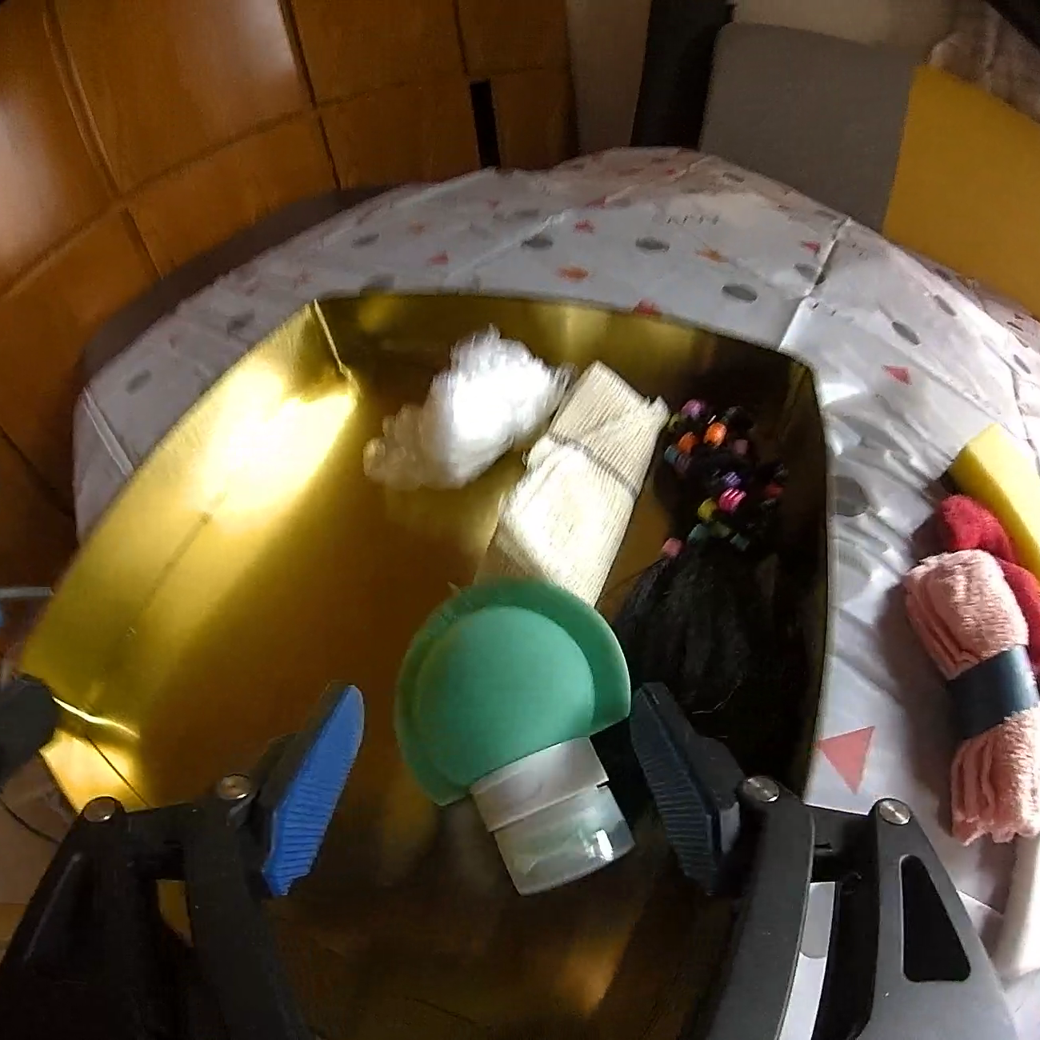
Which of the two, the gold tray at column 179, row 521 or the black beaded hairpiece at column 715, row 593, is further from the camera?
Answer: gold tray
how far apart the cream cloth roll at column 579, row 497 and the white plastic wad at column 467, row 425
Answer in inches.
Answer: 2.0
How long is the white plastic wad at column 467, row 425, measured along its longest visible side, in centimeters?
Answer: 8.1
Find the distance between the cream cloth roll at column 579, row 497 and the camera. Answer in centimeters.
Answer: 16.5
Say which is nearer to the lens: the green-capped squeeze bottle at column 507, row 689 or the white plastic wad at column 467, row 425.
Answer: green-capped squeeze bottle
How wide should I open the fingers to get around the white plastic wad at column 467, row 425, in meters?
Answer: 0.040
